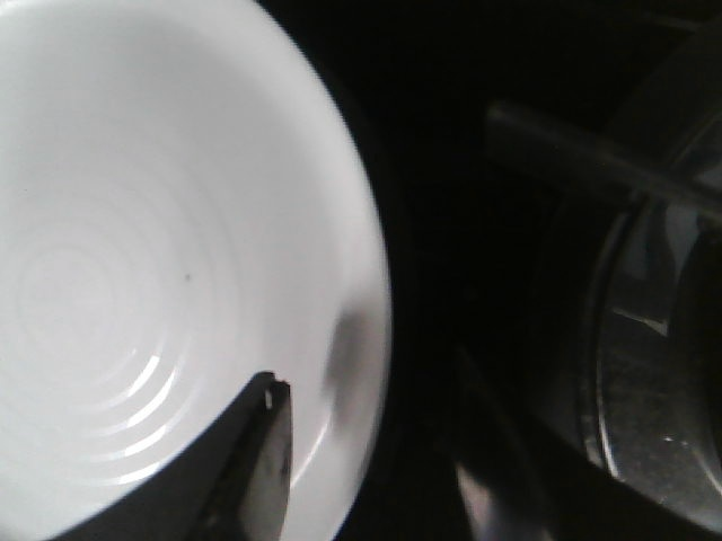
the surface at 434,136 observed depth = 133mm
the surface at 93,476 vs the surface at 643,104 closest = The surface at 643,104
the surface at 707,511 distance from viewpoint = 121mm
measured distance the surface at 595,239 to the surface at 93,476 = 143mm
